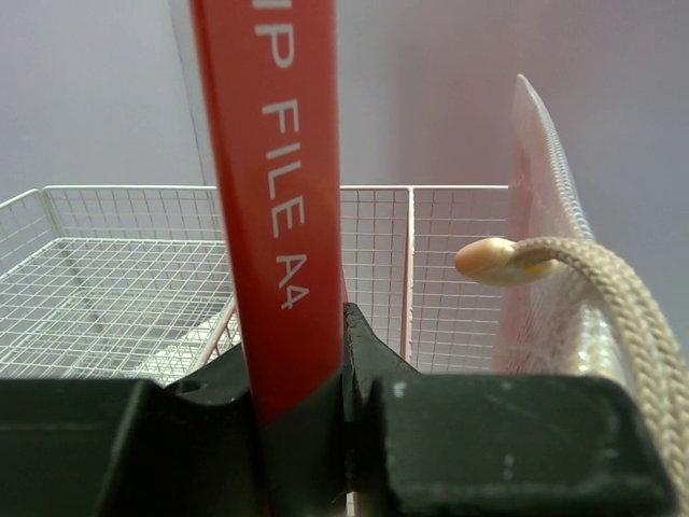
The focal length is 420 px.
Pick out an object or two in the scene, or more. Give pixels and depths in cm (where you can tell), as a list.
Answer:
- pinkish pouch (549, 206)
- braided cord (608, 296)
- file (282, 215): 6.4 cm
- basket mesh (109, 303)

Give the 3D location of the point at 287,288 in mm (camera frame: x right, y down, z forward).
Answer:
(-8, 4, 69)

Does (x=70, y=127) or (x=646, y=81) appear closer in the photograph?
(x=646, y=81)

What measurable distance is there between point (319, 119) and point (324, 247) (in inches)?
0.83

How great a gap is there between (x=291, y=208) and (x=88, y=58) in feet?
1.558

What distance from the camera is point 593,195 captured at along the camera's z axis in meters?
0.295

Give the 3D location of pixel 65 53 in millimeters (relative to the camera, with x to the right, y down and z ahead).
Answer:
(-263, -202, 404)

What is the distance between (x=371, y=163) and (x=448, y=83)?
0.335 feet

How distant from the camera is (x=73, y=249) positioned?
374mm

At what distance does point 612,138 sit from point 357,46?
0.206m

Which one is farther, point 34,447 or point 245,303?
point 245,303

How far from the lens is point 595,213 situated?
0.300m

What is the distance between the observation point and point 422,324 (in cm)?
39.7

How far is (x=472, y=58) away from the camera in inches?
11.94

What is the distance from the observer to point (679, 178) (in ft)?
0.851

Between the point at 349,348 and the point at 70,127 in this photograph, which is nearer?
the point at 349,348

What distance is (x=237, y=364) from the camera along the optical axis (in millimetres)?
88

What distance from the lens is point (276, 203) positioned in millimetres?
63
